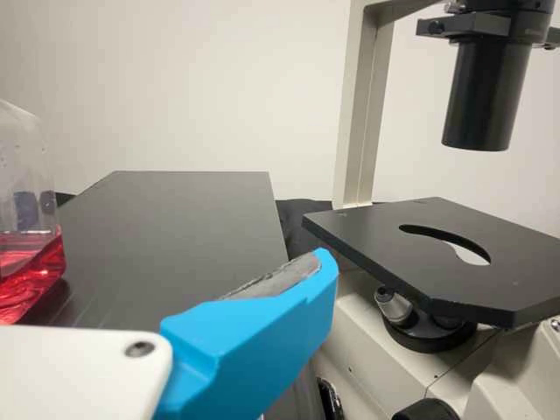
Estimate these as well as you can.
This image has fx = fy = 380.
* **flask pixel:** column 22, row 254
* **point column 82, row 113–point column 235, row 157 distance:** 0.378 m.
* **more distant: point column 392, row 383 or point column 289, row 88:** Point column 289, row 88.
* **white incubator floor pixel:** No white incubator floor in view.
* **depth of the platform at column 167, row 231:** 0.386 m.
